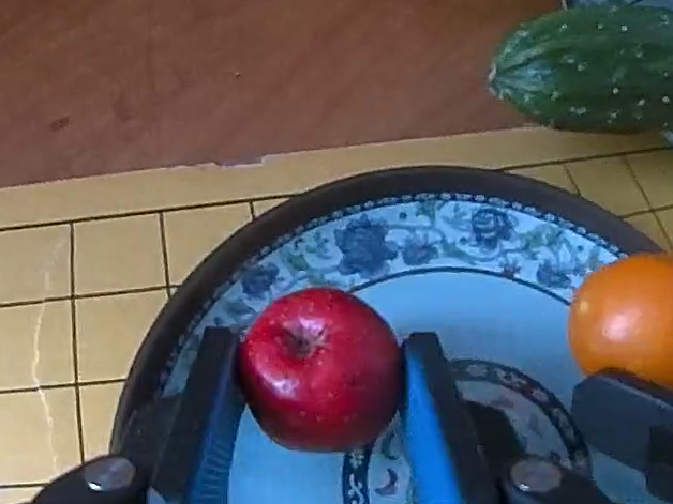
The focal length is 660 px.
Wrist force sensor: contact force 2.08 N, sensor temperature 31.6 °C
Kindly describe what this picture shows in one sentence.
The picture shows a gripper with its two fingers on either side of a piece of red fruit over a decorated plate, which rests on a yellow surface marked with a grid of dark lines.

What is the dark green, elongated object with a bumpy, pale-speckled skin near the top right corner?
It is a cucumber.

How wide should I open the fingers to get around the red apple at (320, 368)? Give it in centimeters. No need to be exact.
3 cm

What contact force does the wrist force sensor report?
The wrist force sensor reports a contact force of 2.08 N.

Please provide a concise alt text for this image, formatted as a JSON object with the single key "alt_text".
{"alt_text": "A robotic gripper positioned around a red apple above a floral-patterned plate, with an orange item and a green vegetable nearby."}

